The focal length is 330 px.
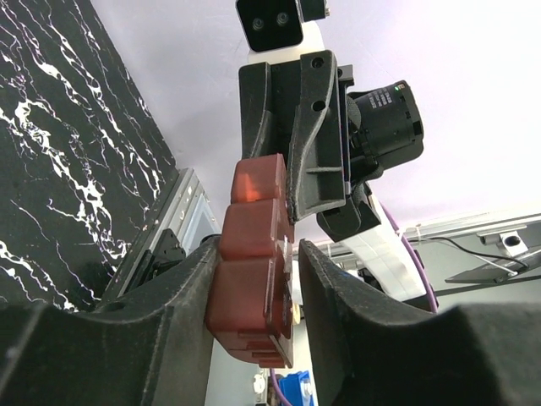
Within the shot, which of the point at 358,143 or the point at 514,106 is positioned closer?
the point at 358,143

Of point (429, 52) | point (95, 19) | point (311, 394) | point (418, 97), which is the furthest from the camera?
point (311, 394)

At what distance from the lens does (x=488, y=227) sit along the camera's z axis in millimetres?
738

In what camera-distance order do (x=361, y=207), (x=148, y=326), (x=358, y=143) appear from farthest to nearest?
(x=361, y=207) > (x=358, y=143) > (x=148, y=326)

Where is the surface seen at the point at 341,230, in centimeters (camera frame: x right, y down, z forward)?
(8.1, 2.6, 34.8)

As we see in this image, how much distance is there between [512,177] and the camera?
0.708 metres

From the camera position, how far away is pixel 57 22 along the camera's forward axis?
1.395ft

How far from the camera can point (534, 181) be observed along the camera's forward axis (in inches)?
28.09

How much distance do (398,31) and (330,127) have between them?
0.431m

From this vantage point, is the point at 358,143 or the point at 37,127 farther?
the point at 37,127

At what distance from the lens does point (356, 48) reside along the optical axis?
0.551 meters

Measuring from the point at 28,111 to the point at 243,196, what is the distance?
0.337 meters

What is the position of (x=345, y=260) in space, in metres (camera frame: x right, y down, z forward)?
(0.181, 0.121, 0.741)

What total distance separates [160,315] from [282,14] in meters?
0.221

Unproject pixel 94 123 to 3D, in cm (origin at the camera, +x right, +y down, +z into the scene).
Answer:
(-23.3, -11.2, 45.0)

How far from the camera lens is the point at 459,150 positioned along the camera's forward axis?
0.670 m

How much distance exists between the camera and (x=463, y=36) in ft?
1.766

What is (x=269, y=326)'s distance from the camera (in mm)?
107

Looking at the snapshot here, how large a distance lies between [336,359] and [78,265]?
370 millimetres

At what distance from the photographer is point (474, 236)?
74.8cm

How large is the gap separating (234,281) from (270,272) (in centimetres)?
1.3

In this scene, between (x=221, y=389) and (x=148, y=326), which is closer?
(x=148, y=326)

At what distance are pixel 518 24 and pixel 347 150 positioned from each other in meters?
0.523
